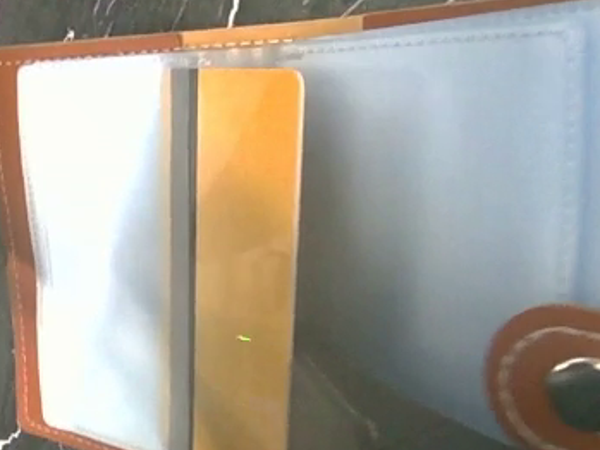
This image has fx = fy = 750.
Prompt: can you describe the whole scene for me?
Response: an open brown holder with clear plastic sleeves lies on a dark surface with white veins. an orange-yellow card with a grey stripe beside it shows through the plastic on the left side. a strap with a shiny metal snap pokes in at the lower right.

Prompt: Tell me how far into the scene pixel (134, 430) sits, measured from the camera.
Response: approximately 166 mm

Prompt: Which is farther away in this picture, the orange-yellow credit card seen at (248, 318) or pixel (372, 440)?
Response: the orange-yellow credit card seen at (248, 318)

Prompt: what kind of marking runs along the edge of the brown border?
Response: a line of pale stitching

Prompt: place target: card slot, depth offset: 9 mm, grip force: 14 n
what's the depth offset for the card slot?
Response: 9 mm

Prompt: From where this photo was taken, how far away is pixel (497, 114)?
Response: approximately 112 mm

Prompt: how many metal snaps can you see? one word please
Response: one

